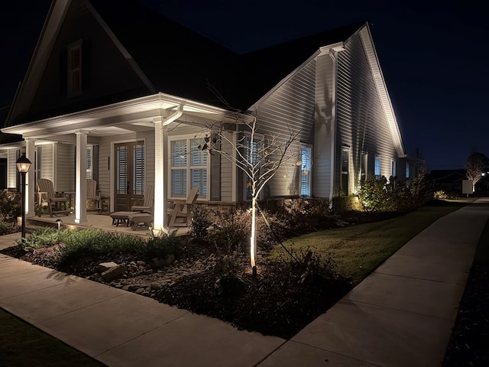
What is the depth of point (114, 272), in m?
6.066
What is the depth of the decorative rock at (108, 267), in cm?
632.8
